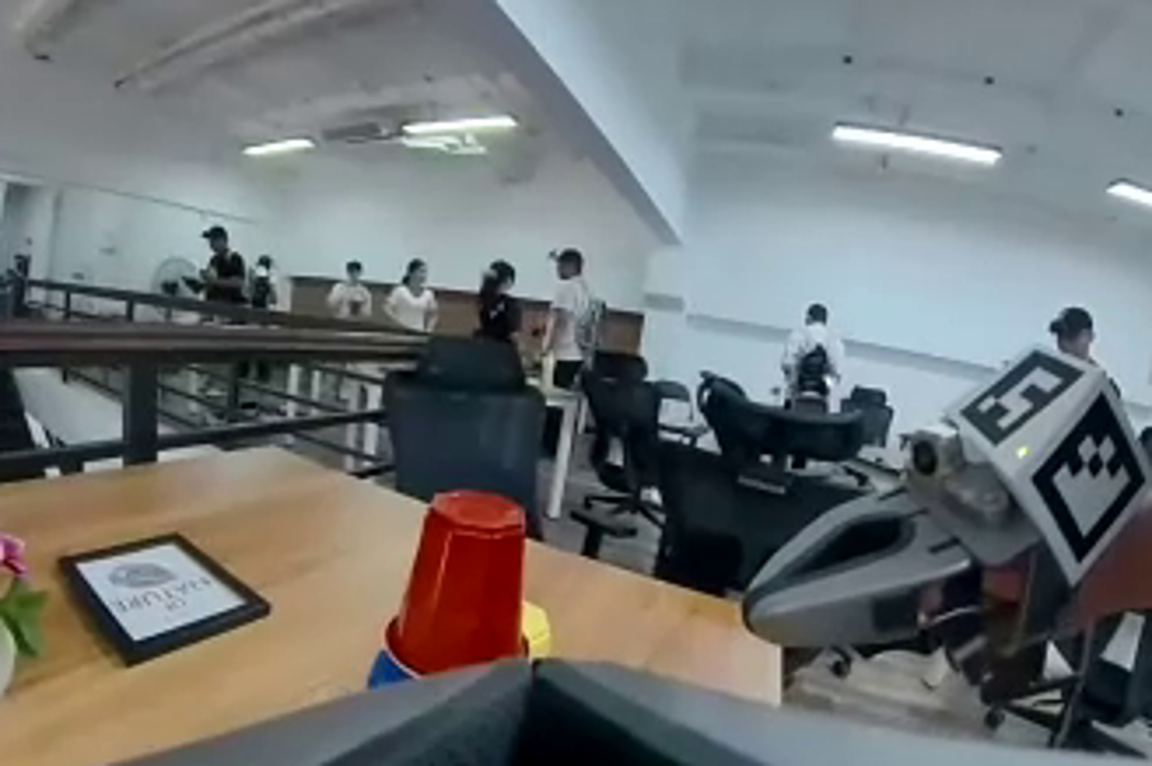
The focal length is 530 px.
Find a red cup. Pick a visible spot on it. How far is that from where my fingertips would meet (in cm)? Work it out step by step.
Where the fingertips would meet: pixel (553, 649), depth: about 11.0 cm
Red cup: pixel (460, 613), depth: about 22.3 cm
Ahead = object depth - fingertip depth = 22.3 - 11.0 = 11.3 cm
Right of the fingertips: about -3.3 cm
Down from the fingertips: about 3.8 cm
Straight-line distance = sqrt(ahead^2 + right^2 + down^2) = sqrt(11.3^2 + (-3.3)^2 + 3.8^2) = 12.4 cm
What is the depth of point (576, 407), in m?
2.984
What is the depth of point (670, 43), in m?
3.266
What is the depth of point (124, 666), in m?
0.355
